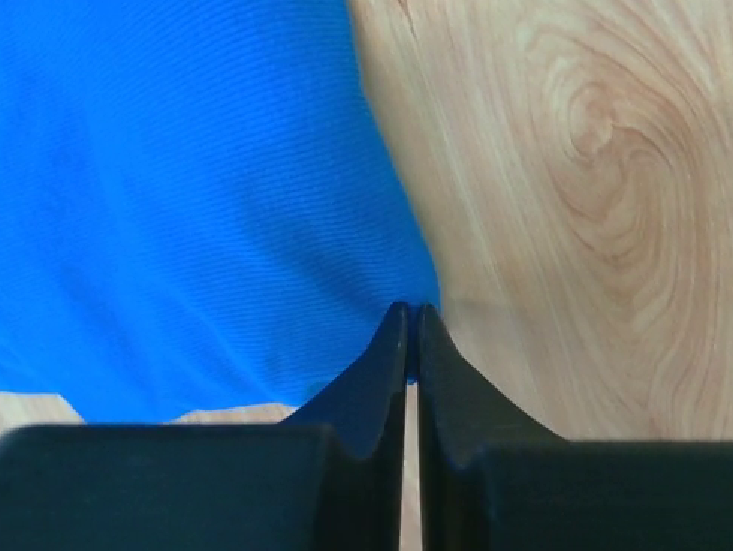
I'm checking: pixel (684, 544) further than 5.8 cm from the camera?
Answer:
nope
Pick the farther one: pixel (709, 342) or the blue cloth at (154, 139).
Answer:
the blue cloth at (154, 139)
How far away from the viewer does pixel (729, 195) sit? [centimetres]
Answer:
11.0 cm
Could you tell me how far apart pixel (268, 68) and the blue cloth at (154, 139) really are? [centimetres]
Answer:
4.2 cm
In three-dimensional space, how far apart are pixel (715, 378) and pixel (729, 195)? [centimetres]
Answer:
4.2 cm
How far does pixel (268, 68) lie from the point of view of this shot? [centimetres]
Answer:
13.8 cm
What is the depth value of pixel (624, 30)? [centimetres]
Answer:
10.9 cm
Need depth of pixel (123, 132) from the camera. [centimetres]
Answer:
16.6 cm
